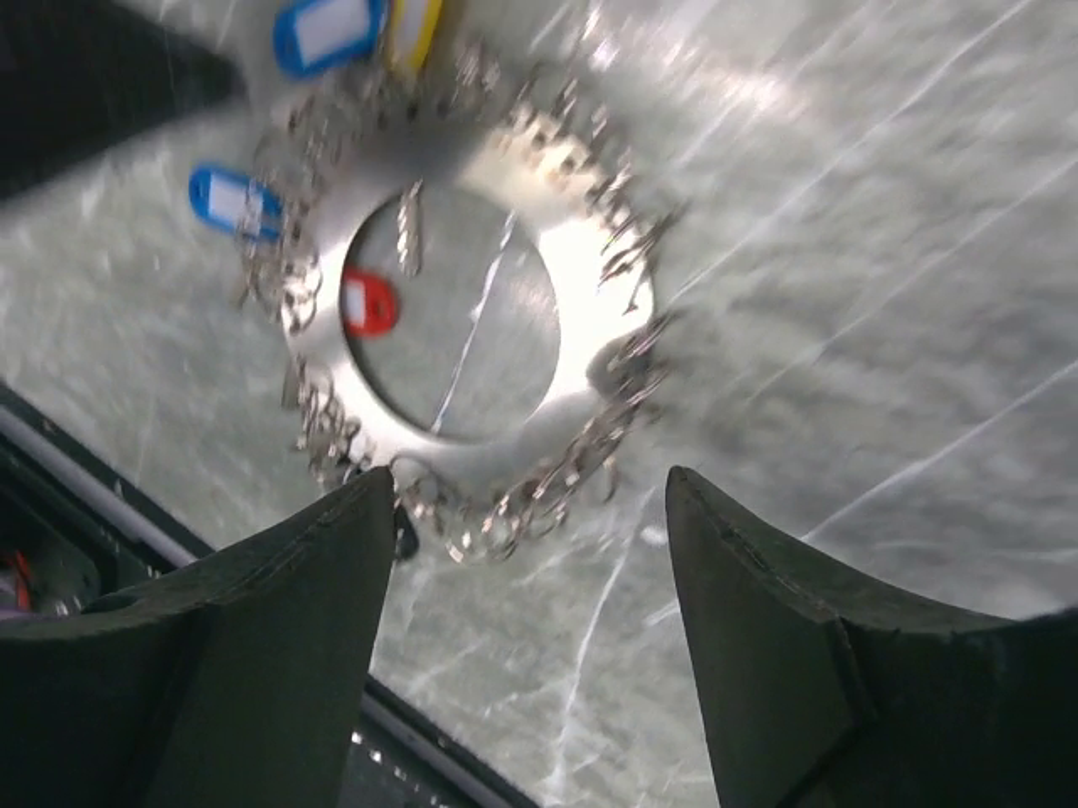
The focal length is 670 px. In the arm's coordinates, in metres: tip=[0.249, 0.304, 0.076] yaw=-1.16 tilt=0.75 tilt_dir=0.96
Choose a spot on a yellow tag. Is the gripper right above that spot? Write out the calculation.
Yellow tag: at (413, 32)
Spot straight below the gripper: (627, 414)
Gap right in the picture ~ -0.071 m
Gap up in the picture ~ 0.114 m
Picture right, in the arm's axes = (cos(yaw), sin(yaw)) = (cos(-1.16), sin(-1.16)) = (0.399, -0.917)
Picture up, in the arm's axes = (-sin(yaw), cos(yaw)) = (0.917, 0.399)
Move = gap right * picture right + gap up * picture up = -0.071 * (0.399, -0.917) + 0.114 * (0.917, 0.399) = (0.076, 0.111) m
Goal = tip + move = (0.249, 0.304) + (0.076, 0.111) = (0.325, 0.415) m
Length of the move = sqrt(0.076**2 + 0.111**2) = 0.135 m
Lined up (within 0.02 m)? 0.135 >= 0.02, so no
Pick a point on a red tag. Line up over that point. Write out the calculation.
Red tag: at (368, 293)
Spot straight below the gripper: (627, 414)
Gap right in the picture ~ -0.096 m
Gap up in the picture ~ 0.033 m
Picture right, in the arm's axes = (cos(yaw), sin(yaw)) = (cos(-1.16), sin(-1.16)) = (0.399, -0.917)
Picture up, in the arm's axes = (-sin(yaw), cos(yaw)) = (0.917, 0.399)
Move = gap right * picture right + gap up * picture up = -0.096 * (0.399, -0.917) + 0.033 * (0.917, 0.399) = (-0.008, 0.101) m
Goal = tip + move = (0.249, 0.304) + (-0.008, 0.101) = (0.241, 0.405) m
Length of the move = sqrt((-0.008)**2 + 0.101**2) = 0.101 m
Already lined up (within 0.02 m)? 0.101 >= 0.02, so no
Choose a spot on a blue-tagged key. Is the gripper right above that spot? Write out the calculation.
Blue-tagged key: at (320, 34)
Spot straight below the gripper: (627, 414)
Gap right in the picture ~ -0.108 m
Gap up in the picture ~ 0.118 m
Picture right, in the arm's axes = (cos(yaw), sin(yaw)) = (cos(-1.16), sin(-1.16)) = (0.399, -0.917)
Picture up, in the arm's axes = (-sin(yaw), cos(yaw)) = (0.917, 0.399)
Move = gap right * picture right + gap up * picture up = -0.108 * (0.399, -0.917) + 0.118 * (0.917, 0.399) = (0.065, 0.146) m
Goal = tip + move = (0.249, 0.304) + (0.065, 0.146) = (0.314, 0.450) m
Length of the move = sqrt(0.065**2 + 0.146**2) = 0.160 m
Lined up (within 0.02 m)? 0.160 >= 0.02, so no
